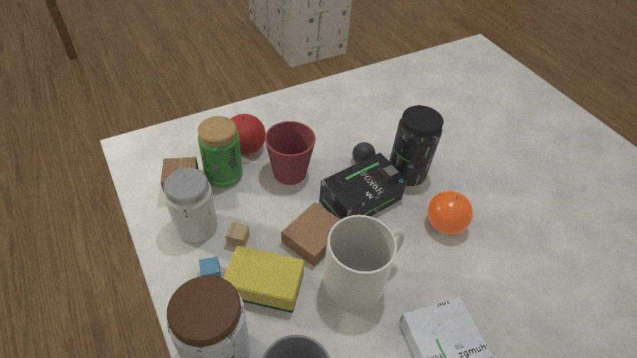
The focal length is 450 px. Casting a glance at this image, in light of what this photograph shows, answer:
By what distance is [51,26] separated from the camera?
7.877 feet

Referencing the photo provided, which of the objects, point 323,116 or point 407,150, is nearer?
point 407,150

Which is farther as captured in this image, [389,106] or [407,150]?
[389,106]

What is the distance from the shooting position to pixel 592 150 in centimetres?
90.6

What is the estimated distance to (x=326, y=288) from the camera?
64.7cm

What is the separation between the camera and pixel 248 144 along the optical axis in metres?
0.80

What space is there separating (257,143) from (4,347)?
1.08 metres

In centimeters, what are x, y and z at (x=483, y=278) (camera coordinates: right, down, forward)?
(25.3, 15.4, 69.5)

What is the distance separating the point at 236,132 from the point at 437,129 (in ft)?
1.05

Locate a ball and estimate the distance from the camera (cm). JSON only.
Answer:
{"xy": [362, 151], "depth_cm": 81.0}

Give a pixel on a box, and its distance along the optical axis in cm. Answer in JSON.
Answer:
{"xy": [362, 188], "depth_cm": 72.9}

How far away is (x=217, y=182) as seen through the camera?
76.8 centimetres

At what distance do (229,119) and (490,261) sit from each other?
18.72 inches

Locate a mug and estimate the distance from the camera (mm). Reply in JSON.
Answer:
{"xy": [360, 253], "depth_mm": 692}

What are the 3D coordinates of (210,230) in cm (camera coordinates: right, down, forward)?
(-16.8, 8.0, 70.2)

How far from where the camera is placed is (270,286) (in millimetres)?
623

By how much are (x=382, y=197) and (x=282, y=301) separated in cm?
24.0

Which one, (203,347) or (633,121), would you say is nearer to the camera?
(203,347)

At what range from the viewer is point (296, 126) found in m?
0.78

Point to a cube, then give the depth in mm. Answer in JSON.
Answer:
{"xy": [210, 266], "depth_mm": 651}

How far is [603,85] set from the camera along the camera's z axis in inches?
91.89
